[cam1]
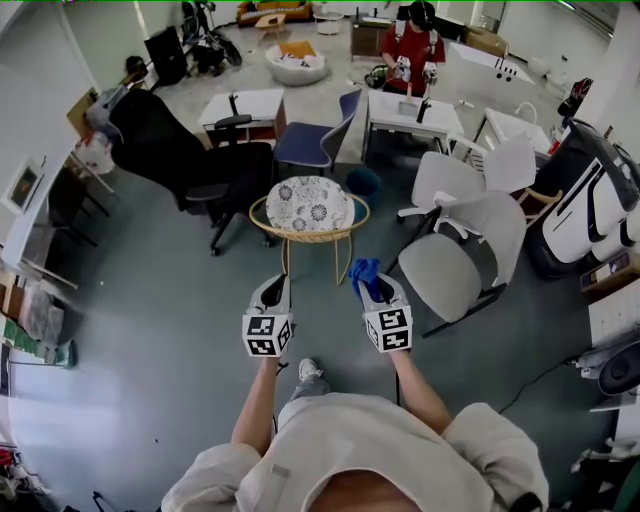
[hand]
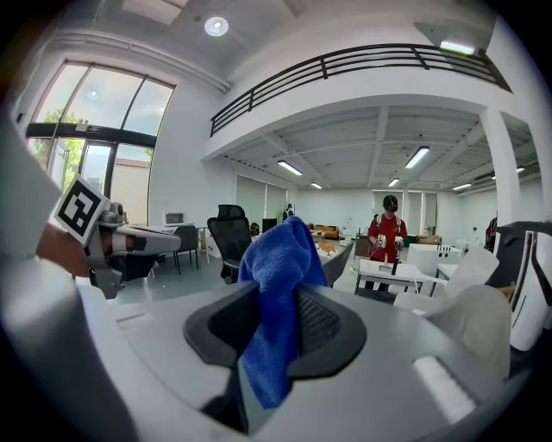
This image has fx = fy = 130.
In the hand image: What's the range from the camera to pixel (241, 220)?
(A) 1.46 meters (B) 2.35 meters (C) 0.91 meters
(A)
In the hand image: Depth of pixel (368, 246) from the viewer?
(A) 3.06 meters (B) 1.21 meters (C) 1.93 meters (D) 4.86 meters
(A)
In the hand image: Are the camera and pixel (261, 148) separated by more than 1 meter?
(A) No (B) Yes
(B)
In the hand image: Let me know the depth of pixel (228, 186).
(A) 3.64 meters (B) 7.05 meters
(A)
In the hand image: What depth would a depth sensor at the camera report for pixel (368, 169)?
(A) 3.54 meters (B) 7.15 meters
(A)
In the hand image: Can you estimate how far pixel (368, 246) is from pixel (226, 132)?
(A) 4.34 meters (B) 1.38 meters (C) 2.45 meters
(A)
